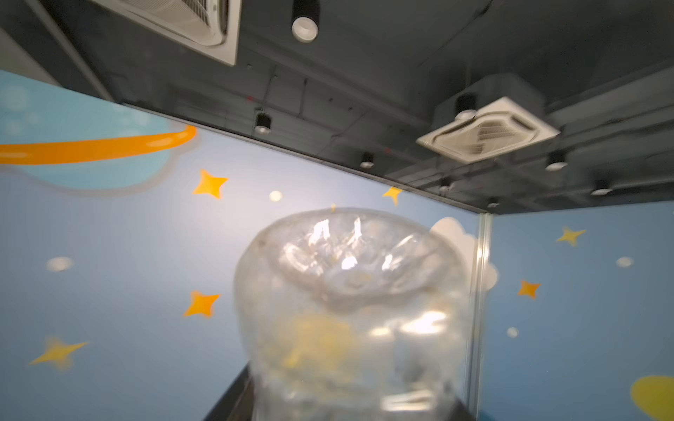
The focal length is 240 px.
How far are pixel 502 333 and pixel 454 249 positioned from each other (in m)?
0.28

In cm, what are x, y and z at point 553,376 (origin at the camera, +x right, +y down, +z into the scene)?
(57.4, 35.8, 60.7)

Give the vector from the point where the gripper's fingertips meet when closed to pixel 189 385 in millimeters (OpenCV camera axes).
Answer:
(-247, 202, 313)

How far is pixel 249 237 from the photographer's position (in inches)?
17.88

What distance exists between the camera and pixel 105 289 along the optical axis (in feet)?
1.18

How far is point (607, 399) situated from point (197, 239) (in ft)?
3.06

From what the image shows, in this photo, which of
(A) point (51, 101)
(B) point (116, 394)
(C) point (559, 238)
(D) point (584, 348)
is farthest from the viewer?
(C) point (559, 238)

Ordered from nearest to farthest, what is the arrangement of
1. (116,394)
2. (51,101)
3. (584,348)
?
(51,101) < (116,394) < (584,348)

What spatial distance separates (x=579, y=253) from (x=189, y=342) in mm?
915

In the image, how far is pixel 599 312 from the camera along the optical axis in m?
0.56

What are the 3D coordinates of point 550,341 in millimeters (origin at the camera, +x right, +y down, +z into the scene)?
(582, 281, 625)

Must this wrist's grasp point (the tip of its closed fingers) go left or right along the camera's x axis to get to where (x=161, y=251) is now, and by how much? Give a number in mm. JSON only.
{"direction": "left", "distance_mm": 283}

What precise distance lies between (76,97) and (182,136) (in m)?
0.14

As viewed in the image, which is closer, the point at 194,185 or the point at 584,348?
the point at 194,185

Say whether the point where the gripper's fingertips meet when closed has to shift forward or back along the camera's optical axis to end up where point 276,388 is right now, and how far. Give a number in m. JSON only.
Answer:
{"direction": "back", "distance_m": 0.017}

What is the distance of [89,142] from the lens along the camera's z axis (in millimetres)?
353

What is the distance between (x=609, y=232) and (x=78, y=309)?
1.07 m

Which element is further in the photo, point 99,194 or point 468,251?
point 468,251

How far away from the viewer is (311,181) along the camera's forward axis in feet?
1.70

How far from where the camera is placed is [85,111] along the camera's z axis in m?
0.35

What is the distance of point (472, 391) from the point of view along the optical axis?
2.475 feet

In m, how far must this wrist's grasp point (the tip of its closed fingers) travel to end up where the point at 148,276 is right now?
0.41

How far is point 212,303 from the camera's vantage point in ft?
1.39

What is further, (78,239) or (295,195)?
(295,195)

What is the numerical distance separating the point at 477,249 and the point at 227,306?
2.539 ft

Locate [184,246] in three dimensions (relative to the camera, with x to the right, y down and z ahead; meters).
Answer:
(-0.254, 0.028, 0.406)

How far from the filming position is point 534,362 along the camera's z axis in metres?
0.64
